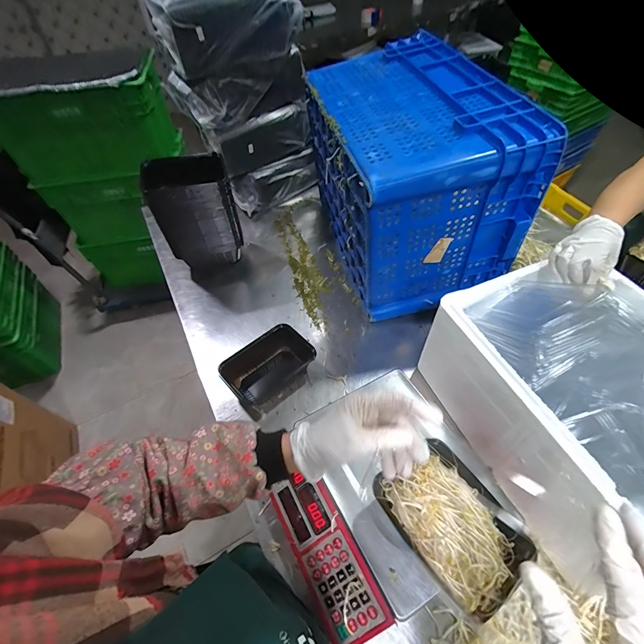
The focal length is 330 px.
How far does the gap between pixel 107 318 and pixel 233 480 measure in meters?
1.951

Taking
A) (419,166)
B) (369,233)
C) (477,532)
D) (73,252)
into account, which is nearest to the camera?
(477,532)

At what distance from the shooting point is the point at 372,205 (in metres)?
0.560

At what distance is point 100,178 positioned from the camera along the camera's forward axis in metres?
1.446

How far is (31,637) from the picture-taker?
6.49 inches

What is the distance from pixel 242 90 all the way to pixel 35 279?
5.232 feet

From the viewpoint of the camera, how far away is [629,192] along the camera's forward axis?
584mm

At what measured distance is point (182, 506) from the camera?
12.60 inches

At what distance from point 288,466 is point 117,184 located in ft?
5.334

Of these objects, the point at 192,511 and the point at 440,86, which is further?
the point at 440,86

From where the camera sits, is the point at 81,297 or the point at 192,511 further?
the point at 81,297

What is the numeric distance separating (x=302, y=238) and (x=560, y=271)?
681 millimetres

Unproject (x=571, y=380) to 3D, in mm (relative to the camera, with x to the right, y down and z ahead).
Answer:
(384, 91, 505)

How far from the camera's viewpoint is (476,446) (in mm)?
578

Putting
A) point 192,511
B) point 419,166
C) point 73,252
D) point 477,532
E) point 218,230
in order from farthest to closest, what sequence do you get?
point 73,252 → point 218,230 → point 419,166 → point 477,532 → point 192,511

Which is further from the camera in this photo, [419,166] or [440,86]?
[440,86]

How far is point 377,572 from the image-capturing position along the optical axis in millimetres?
422

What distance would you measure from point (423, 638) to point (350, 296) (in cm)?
67.8

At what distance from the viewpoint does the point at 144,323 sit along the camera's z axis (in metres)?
1.940

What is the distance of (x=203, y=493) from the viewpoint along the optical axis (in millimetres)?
331

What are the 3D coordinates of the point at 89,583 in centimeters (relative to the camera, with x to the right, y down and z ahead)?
(-15.7, 17.8, 21.4)

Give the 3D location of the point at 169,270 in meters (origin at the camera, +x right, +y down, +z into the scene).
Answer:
(-0.434, -0.142, 0.961)

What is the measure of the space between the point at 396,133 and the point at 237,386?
1.900 ft
